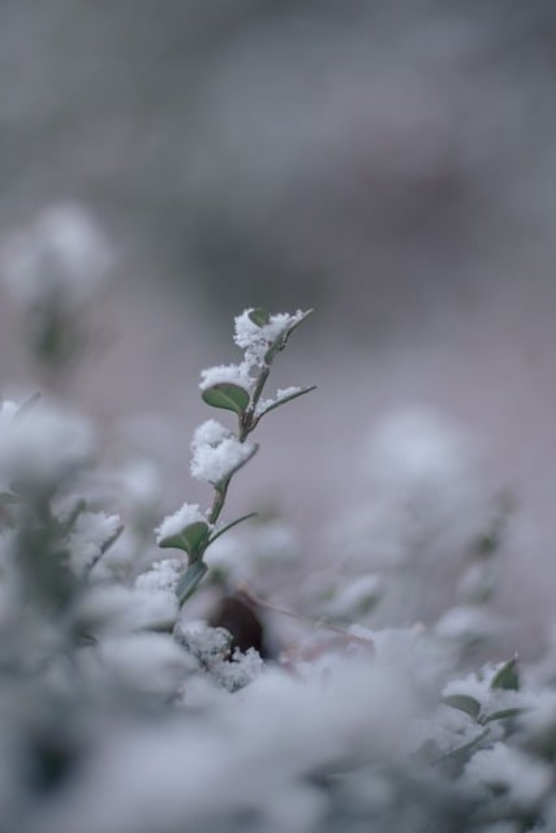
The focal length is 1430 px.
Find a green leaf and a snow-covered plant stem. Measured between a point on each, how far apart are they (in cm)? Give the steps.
Green leaf: at (288, 398), depth ≈ 41.1 cm
Snow-covered plant stem: at (223, 441), depth ≈ 41.7 cm
Gap in the image plane ≈ 2.3 cm
Depth gap = 41.7 - 41.1 = 0.6 cm
Total distance = √(gap in the image plane² + depth gap²) = √(2.3² + 0.6²) = 2.4 cm
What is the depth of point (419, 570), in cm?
47.1
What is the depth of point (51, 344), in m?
0.375
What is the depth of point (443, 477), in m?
0.468
